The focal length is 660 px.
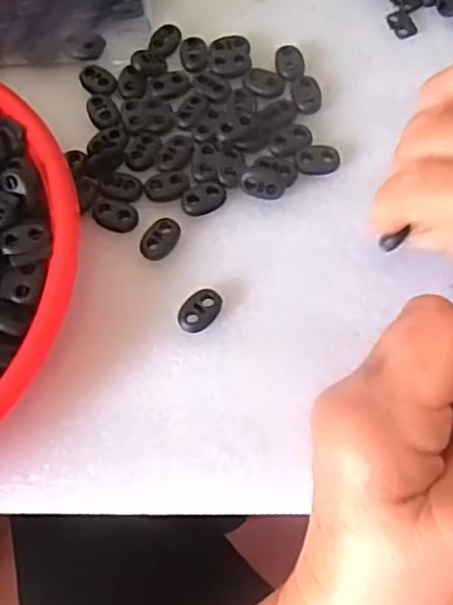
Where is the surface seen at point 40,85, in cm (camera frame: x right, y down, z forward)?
(-9.7, -11.3, 34.6)

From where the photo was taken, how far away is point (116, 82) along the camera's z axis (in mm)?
347

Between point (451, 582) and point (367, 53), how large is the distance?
10.60 inches

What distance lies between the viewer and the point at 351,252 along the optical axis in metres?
0.306

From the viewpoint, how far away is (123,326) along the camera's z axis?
0.295 metres

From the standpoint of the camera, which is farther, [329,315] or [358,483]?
[329,315]

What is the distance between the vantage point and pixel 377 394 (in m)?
0.209

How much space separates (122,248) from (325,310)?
0.099m

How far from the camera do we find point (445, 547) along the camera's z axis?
193mm

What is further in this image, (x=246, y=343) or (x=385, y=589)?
(x=246, y=343)

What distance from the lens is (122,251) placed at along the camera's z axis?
312 mm

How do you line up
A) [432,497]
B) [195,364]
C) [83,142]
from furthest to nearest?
[83,142], [195,364], [432,497]

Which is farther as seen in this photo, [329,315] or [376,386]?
[329,315]

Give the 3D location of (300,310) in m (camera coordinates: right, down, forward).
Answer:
(0.033, 0.004, 0.298)

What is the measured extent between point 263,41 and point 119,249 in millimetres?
144

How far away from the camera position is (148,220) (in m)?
0.317

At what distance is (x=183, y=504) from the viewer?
0.265 meters

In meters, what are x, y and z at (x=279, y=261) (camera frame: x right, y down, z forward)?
(0.025, -0.019, 0.306)

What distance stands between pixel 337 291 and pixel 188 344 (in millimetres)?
71

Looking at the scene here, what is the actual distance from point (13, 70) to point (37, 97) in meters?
0.021

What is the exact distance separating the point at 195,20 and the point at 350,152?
119mm

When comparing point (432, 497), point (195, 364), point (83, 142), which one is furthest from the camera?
point (83, 142)

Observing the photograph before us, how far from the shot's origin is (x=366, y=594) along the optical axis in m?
0.205
